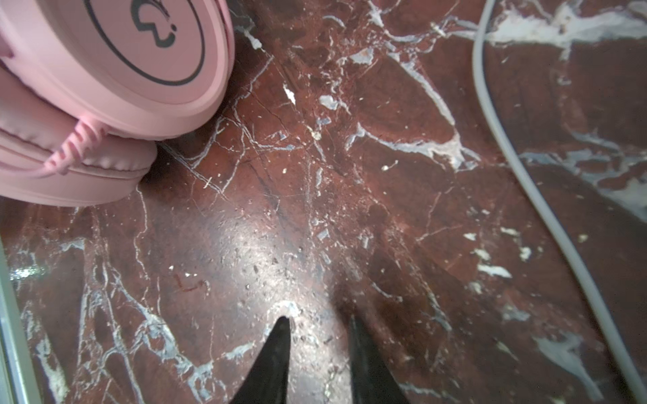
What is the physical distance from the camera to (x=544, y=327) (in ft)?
0.315

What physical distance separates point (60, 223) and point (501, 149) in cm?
33.3

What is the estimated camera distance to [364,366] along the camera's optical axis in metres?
0.068

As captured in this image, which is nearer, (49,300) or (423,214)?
(423,214)

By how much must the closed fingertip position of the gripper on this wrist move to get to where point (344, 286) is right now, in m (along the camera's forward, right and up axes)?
(0.028, 0.015, 0.006)

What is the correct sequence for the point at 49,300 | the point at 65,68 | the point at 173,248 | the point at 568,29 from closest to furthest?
the point at 65,68, the point at 568,29, the point at 173,248, the point at 49,300

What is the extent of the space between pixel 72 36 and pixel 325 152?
0.113m

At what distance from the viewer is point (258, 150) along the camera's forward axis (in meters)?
0.150

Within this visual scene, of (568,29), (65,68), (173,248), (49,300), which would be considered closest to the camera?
(65,68)

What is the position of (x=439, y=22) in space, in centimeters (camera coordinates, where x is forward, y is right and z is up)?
(12.5, 6.7, 9.1)

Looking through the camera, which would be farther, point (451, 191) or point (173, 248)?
point (173, 248)

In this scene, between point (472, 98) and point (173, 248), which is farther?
point (173, 248)

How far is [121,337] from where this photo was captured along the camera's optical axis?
164 millimetres

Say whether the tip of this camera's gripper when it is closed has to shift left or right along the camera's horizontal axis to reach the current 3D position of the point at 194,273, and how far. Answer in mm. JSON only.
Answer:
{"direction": "left", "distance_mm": 81}

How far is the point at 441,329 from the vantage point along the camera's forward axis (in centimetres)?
10.7

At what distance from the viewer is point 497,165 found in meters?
0.108

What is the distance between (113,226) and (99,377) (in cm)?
10.3

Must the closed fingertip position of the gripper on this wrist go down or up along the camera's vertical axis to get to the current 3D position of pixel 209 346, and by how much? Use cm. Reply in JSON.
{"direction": "down", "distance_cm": 3.7}

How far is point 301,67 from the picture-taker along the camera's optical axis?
5.83 inches

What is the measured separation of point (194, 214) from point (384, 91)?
5.67 inches

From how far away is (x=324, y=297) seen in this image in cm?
12.5

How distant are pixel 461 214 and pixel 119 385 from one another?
0.243m

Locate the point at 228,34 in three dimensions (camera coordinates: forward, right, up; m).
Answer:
(0.145, -0.056, 0.097)

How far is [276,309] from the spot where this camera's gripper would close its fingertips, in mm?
45

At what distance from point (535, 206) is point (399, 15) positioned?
0.389 ft

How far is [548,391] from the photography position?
9.3 cm

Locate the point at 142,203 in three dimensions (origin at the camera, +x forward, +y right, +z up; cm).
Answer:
(17.5, -13.5, -0.4)
